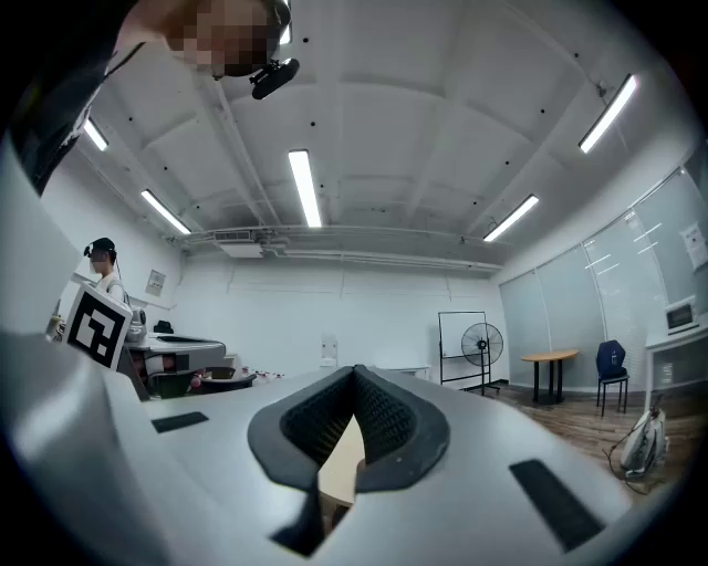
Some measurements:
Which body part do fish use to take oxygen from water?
Their gills
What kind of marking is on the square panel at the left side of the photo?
It has a blocky black-and-white pattern like a fiducial marker.
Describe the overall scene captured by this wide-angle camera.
A gripper with dark, textured fingers is in the foreground of a bright room with white walls and long ceiling lights. One person leans in at the top of the view and another wearing dark headgear is at the left. Further back are a fan, a whiteboard-like frame on a stand, a small wooden-topped table, a chair and frosted glass panels.
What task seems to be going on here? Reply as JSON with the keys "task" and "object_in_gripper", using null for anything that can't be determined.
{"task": "operating or positioning a gripper, possibly to record a demonstration", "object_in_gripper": null}
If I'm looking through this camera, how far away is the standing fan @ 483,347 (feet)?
8.3 feet
